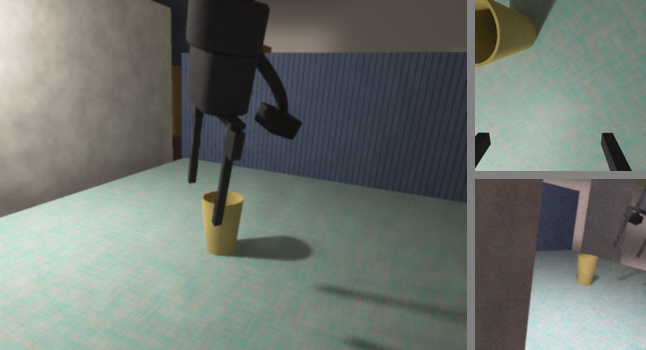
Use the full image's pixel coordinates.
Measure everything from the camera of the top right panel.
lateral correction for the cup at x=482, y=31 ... Left.
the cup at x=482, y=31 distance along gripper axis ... 119 millimeters.
